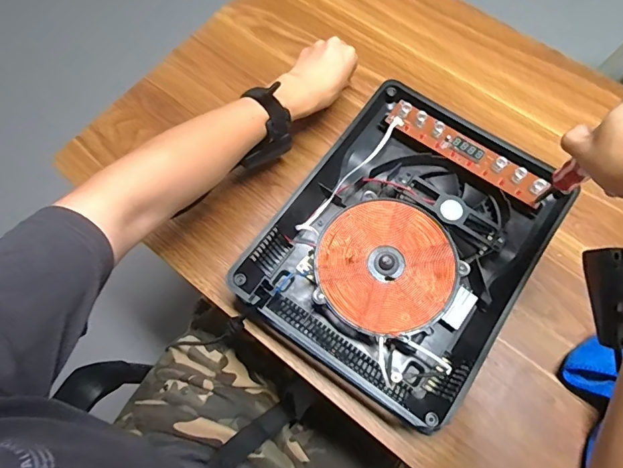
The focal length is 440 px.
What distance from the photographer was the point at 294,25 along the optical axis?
0.705 m

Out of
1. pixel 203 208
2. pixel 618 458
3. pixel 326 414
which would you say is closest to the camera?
pixel 618 458

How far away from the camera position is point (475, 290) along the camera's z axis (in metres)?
0.503

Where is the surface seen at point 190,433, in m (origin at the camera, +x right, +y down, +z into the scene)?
(-0.168, 0.277, 0.616)

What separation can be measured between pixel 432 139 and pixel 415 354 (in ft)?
0.852

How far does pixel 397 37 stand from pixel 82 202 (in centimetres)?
54.6

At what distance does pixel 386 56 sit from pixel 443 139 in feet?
0.697

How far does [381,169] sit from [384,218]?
68 millimetres

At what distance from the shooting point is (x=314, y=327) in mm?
515

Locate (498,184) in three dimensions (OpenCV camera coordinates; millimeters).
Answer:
(224, -60, 530)

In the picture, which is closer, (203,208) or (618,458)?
(618,458)

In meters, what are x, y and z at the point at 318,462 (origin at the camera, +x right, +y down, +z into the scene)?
(0.010, 0.326, 0.630)

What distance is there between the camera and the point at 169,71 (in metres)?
0.665

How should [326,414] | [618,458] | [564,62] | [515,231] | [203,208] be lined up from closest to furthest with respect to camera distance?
[618,458] < [515,231] < [203,208] < [564,62] < [326,414]

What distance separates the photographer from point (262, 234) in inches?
20.01

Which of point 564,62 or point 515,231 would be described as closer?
point 515,231

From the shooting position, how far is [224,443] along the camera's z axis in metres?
0.609

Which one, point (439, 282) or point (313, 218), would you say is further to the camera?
point (313, 218)

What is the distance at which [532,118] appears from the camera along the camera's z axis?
0.627 m

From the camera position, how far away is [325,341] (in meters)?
0.513

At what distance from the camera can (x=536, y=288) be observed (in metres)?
0.534

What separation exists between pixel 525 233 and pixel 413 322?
0.602 feet

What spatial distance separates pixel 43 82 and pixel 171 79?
1.406 metres
